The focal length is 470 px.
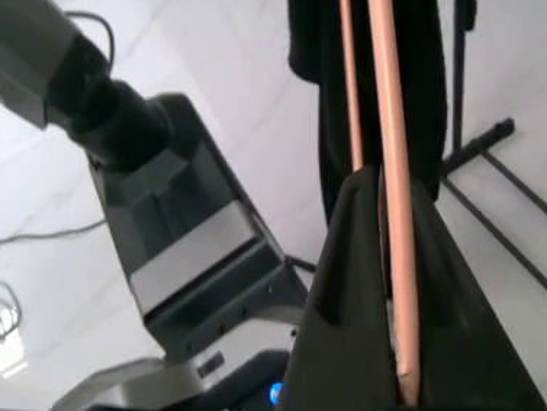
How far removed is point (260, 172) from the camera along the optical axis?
1.46m

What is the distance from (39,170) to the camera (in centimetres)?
173.9

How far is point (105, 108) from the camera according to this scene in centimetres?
50.9

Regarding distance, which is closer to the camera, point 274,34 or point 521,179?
point 521,179

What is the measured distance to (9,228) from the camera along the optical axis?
1649 mm

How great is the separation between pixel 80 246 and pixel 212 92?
0.67m

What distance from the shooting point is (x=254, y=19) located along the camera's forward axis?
182.9 centimetres

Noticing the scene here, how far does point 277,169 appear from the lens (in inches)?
56.63

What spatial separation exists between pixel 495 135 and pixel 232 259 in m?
1.05

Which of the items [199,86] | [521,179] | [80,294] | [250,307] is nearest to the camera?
[250,307]

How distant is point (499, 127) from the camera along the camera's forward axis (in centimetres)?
124.9

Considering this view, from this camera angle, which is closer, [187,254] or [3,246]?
[187,254]

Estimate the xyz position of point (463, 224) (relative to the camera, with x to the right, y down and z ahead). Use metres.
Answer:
(0.496, 0.050, 1.173)

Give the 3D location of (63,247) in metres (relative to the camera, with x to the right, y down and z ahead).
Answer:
(-0.633, 0.127, 1.520)

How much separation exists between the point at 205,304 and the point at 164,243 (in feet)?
0.27

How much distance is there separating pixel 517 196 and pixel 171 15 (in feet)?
5.16

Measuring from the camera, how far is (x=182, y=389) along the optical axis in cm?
42.6

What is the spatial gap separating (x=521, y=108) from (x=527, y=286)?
56.2cm

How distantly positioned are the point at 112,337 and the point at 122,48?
1230mm

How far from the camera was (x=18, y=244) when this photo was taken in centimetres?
159.4

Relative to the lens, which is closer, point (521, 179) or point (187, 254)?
point (187, 254)

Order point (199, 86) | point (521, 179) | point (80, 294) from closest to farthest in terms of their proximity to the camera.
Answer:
1. point (521, 179)
2. point (80, 294)
3. point (199, 86)

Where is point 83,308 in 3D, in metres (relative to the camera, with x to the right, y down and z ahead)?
(-0.520, 0.285, 1.380)
